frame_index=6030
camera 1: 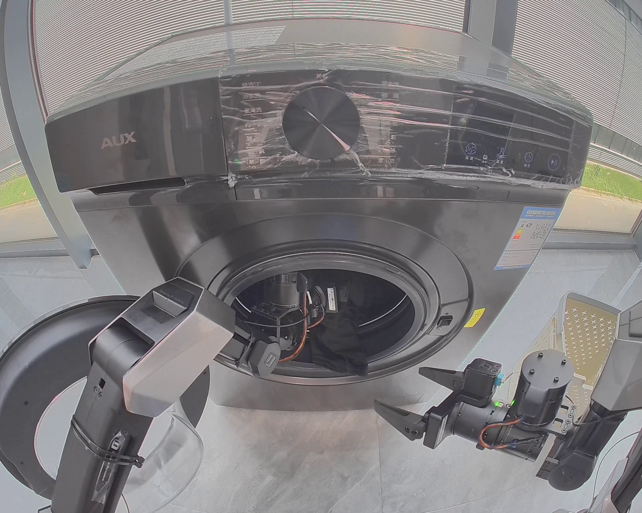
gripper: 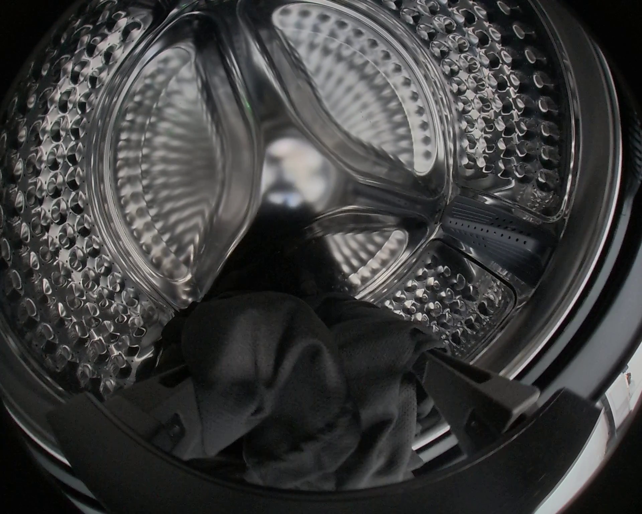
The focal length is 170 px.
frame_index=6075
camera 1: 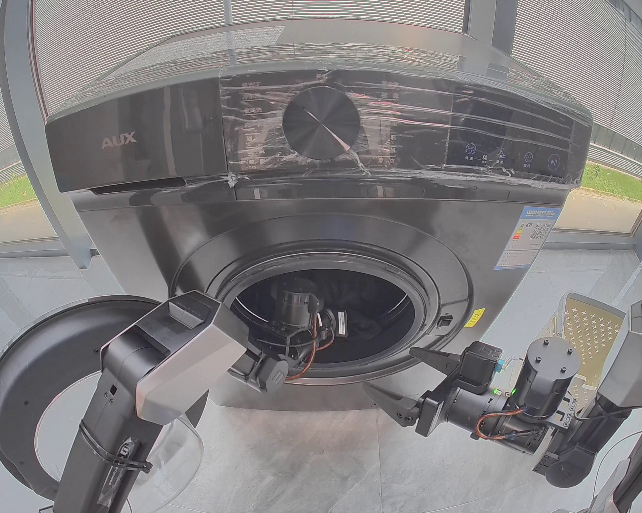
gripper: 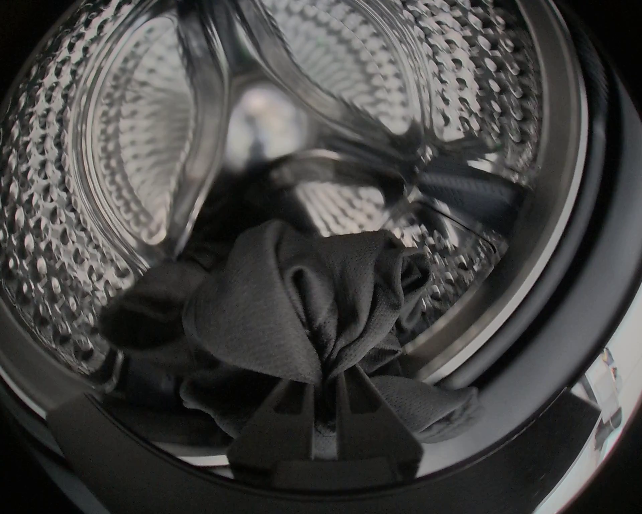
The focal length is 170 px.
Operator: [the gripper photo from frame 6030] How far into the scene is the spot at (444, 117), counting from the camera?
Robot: Approximately 7.4 inches
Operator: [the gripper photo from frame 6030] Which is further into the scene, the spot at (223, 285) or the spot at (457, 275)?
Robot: The spot at (457, 275)
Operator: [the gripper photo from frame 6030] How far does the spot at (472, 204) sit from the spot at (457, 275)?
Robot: Approximately 4.3 inches
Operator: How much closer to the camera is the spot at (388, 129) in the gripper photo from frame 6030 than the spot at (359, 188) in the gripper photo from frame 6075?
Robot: 2.7 inches
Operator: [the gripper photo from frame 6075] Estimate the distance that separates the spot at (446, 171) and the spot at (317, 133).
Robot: Approximately 7.1 inches
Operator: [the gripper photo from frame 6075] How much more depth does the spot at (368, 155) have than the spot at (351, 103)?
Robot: Approximately 1.8 inches
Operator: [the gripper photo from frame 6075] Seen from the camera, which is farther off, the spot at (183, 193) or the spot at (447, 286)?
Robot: The spot at (447, 286)
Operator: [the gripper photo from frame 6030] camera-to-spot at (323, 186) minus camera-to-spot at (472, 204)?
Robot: Approximately -1.1 inches
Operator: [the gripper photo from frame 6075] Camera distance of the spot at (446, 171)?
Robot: Approximately 7.5 inches
